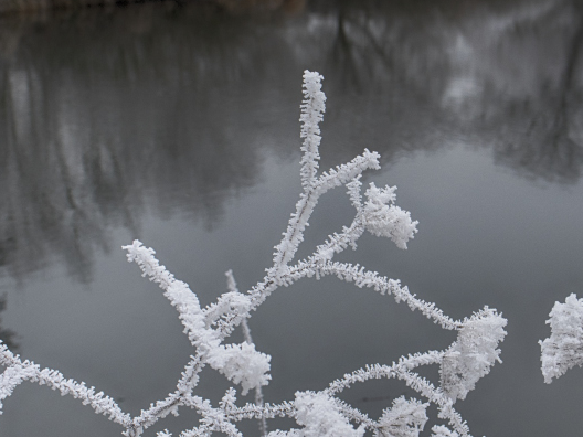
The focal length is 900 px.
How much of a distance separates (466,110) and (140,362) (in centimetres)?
540

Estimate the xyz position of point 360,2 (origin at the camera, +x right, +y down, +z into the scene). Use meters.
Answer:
(1.59, -5.00, 20.62)

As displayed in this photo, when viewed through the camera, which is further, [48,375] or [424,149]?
[424,149]

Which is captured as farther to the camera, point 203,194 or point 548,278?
point 203,194

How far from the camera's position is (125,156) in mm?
6643

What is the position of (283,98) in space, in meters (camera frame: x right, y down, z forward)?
(-0.08, -1.18, 8.87)

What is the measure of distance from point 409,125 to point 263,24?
8846mm

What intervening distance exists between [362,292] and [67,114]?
501 cm

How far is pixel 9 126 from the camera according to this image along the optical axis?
789cm

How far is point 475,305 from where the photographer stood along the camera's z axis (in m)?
3.79

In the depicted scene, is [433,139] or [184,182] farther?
[433,139]

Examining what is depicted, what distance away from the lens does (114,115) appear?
817 centimetres

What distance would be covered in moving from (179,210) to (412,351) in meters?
2.24

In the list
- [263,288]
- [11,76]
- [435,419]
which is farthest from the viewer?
[11,76]

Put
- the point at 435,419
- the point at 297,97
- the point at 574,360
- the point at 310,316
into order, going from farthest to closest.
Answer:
the point at 297,97 > the point at 310,316 > the point at 435,419 > the point at 574,360

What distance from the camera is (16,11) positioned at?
18.8 metres

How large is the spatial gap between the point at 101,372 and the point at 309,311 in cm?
89

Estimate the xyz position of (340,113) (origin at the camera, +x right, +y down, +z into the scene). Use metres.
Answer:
(0.45, -0.96, 8.13)

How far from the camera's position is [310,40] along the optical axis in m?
13.6

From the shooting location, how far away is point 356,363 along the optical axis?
334 centimetres

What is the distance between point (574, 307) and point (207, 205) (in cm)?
451

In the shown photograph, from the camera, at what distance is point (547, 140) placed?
22.6 feet

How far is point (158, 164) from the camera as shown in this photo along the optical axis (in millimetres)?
6351
